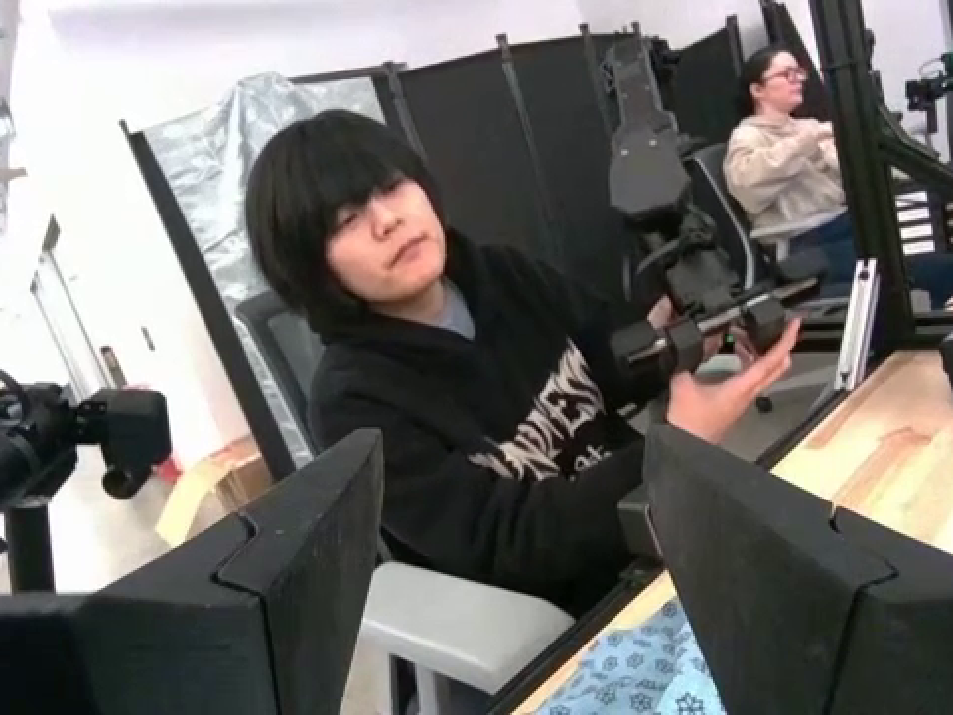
For a student exercise: find the displacement, in the gripper frame, from the fingertips to the teal cloth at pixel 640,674.

Should be 0.086m to the right, 0.239m down and 0.180m forward.

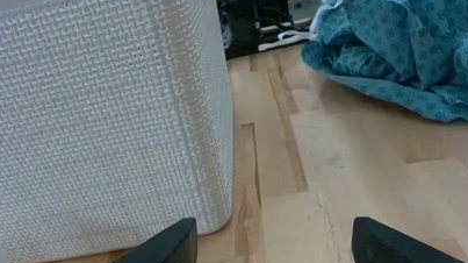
For a student exercise: find the displacement, in the gripper frame, from the fingertips to the big white basket at pixel 49,99.

Should be 0.140m to the left, 0.011m up and 0.154m forward.

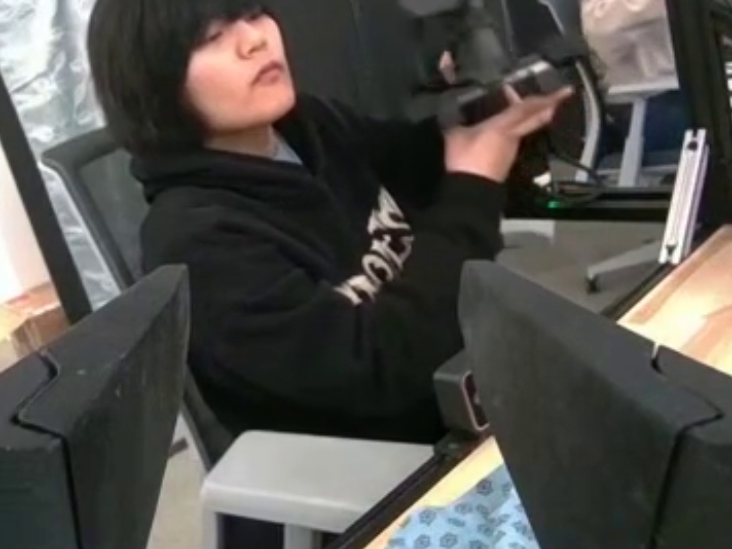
For a student exercise: find the displacement, in the gripper frame, from the fingertips to the teal cloth at pixel 478,529.

Should be 0.102m to the right, 0.254m down and 0.187m forward.

